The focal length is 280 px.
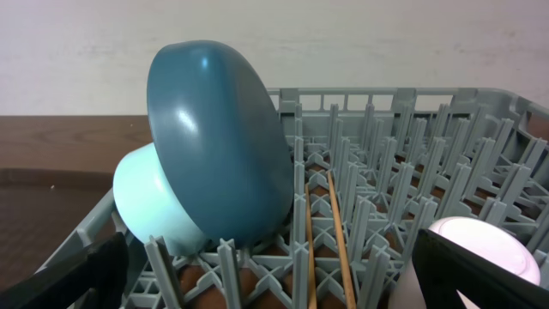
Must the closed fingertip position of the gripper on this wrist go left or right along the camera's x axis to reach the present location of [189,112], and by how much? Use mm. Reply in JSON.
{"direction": "left", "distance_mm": 54}

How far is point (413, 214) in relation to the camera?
32.9 cm

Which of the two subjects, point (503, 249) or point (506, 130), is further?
point (506, 130)

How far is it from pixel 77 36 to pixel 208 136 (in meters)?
0.57

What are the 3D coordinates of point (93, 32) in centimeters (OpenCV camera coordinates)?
(-36.5, -24.6, 56.2)

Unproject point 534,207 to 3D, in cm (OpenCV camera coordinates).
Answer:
(31.4, 6.5, 32.9)

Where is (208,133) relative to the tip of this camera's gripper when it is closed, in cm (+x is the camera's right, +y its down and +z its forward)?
(-4.2, -4.8, 8.8)

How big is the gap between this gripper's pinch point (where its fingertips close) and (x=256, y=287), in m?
0.17

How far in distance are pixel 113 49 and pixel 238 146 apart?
535mm

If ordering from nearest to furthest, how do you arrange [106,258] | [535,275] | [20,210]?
[106,258], [535,275], [20,210]

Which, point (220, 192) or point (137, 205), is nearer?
point (220, 192)

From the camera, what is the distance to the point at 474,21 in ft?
1.69

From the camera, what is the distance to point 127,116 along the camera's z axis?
0.64 metres

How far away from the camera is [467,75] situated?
1.840ft

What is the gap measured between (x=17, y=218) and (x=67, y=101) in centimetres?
38.6

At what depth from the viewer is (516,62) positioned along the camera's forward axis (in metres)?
0.54

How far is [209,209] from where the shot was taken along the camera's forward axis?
0.638 feet

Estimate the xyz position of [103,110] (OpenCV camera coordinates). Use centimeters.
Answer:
(-39.4, -10.0, 64.6)

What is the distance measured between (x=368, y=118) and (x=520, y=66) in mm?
365

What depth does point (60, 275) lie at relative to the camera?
64mm

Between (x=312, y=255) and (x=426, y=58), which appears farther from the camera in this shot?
(x=426, y=58)

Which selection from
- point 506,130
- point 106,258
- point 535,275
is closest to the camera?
point 106,258

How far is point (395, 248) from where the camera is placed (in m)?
0.29

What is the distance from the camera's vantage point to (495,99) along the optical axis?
1.431ft

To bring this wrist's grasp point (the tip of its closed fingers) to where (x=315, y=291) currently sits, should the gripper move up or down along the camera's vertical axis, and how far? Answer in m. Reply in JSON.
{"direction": "down", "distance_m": 0.085}

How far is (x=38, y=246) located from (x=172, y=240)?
193 mm

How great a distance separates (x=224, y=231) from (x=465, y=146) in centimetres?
42.3
